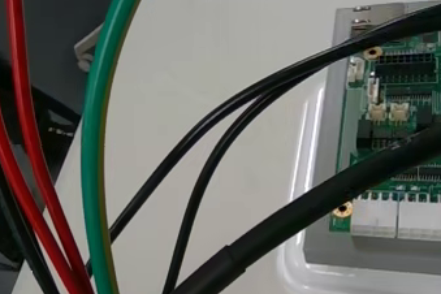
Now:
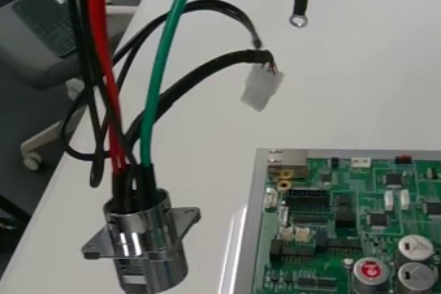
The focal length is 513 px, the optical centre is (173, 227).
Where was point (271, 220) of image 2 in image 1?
[357, 97]
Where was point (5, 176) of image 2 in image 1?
[61, 82]
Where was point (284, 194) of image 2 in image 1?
[373, 63]
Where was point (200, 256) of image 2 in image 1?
[269, 150]
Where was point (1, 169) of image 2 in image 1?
[57, 75]
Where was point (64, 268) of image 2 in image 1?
[119, 172]
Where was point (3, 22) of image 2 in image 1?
out of view
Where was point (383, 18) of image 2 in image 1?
out of view
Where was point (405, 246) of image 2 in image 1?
out of view
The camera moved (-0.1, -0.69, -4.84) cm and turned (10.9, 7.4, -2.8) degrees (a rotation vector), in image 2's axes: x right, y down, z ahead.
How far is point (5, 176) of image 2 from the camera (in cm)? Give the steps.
In image 1: (61, 82)
Lens distortion: small
Without the rotation = (61, 82) rotated by (-10.9, -7.4, 2.8) degrees = (-1, 173)
Parallax in x = -1 − 5 = -6 px, too small to triangulate
Depth by eye ≈ 175.1 cm
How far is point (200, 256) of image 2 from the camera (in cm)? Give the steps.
In image 1: (269, 150)
Lens distortion: small
Without the rotation = (269, 150) rotated by (-10.9, -7.4, 2.8) degrees = (202, 252)
Parallax in y = 252 − 256 = -4 px, too small to triangulate
Depth by eye ≈ 50.5 cm
